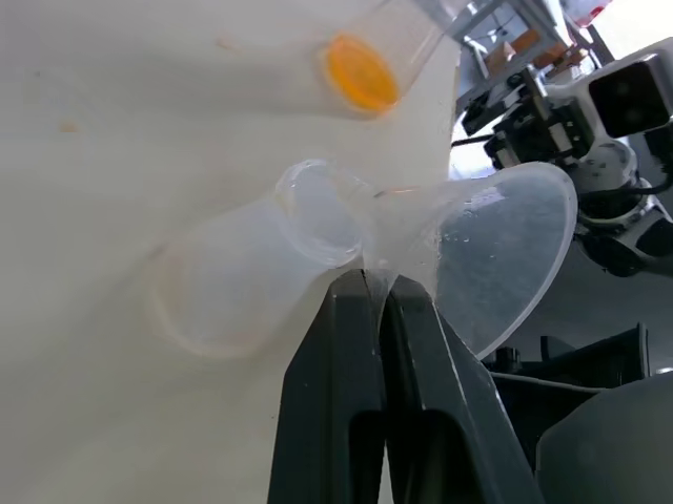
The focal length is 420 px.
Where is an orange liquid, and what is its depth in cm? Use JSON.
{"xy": [359, 70], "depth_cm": 39.0}
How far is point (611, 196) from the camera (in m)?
0.342
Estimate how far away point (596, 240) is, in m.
0.403
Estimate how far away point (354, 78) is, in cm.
38.4
